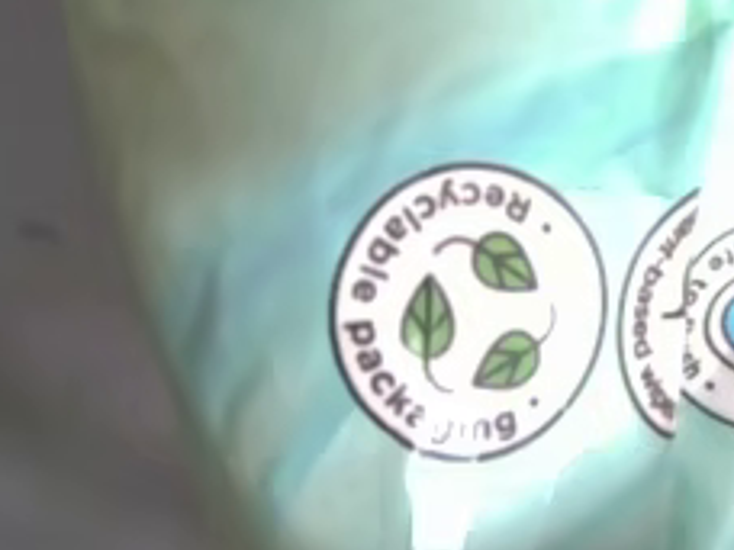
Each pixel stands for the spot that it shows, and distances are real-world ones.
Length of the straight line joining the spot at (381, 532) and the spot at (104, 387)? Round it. about 16 cm
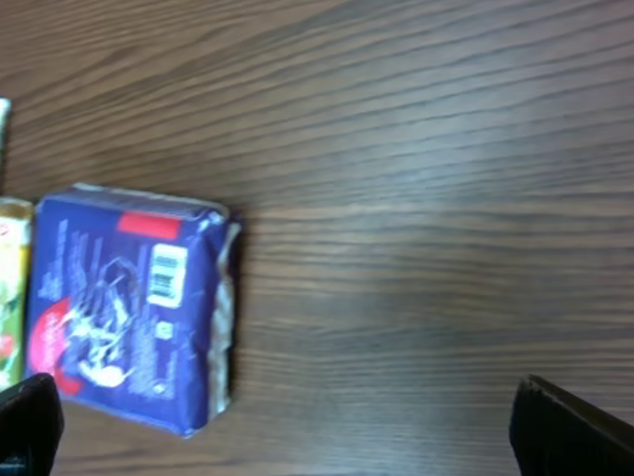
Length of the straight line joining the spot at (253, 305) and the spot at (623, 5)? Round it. about 26 cm
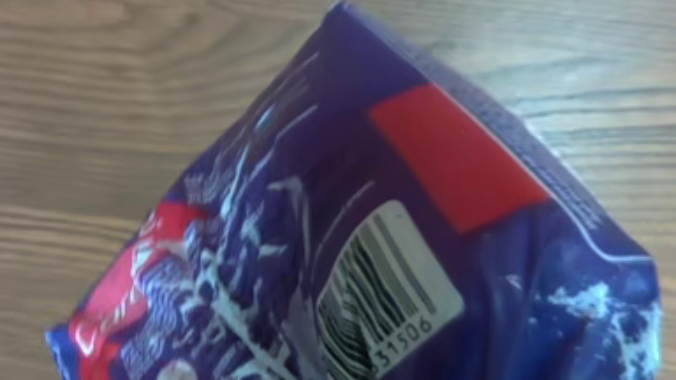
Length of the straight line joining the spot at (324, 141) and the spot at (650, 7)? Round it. about 28 cm
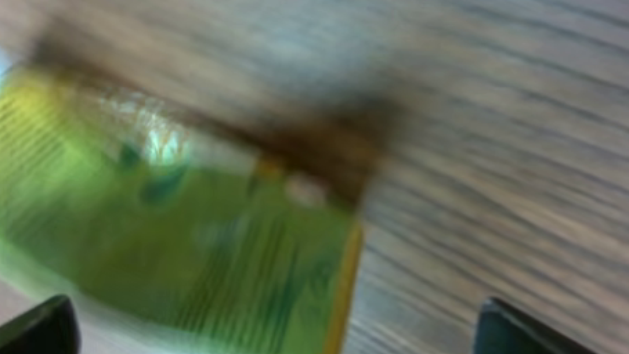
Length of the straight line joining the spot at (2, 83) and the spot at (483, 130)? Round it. about 14 cm
